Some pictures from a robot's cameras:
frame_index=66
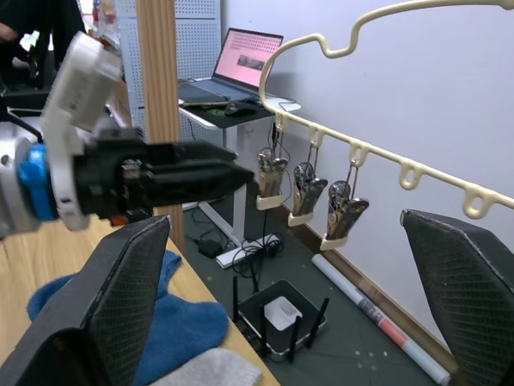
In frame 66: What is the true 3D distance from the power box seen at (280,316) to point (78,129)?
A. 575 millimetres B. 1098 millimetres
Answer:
B.
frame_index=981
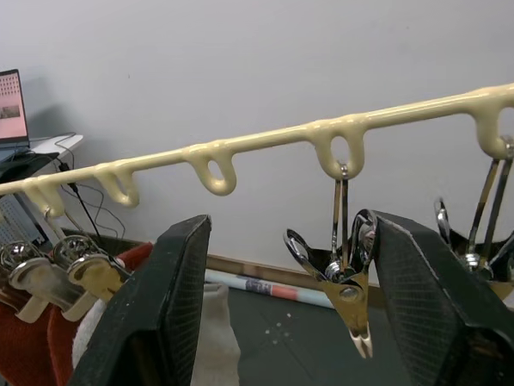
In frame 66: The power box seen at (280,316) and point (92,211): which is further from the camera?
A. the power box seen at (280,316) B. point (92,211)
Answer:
A.
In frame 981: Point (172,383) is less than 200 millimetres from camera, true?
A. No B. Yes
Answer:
B.
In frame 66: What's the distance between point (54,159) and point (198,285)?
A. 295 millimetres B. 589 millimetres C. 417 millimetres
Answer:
A.
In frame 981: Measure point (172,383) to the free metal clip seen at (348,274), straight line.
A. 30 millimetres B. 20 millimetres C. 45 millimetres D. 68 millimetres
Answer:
D.
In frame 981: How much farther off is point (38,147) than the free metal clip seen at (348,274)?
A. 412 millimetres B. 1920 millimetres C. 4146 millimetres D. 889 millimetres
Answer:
D.
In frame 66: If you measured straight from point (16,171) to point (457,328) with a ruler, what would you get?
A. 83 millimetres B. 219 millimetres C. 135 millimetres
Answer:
B.
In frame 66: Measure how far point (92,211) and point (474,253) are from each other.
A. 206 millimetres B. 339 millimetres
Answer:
A.
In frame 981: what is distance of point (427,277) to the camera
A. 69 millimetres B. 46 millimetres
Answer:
A.
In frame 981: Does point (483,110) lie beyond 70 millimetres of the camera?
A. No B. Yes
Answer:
B.
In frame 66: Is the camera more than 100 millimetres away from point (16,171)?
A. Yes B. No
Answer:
A.
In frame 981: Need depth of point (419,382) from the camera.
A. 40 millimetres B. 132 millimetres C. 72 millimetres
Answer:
C.
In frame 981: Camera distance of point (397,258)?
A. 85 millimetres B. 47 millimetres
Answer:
A.
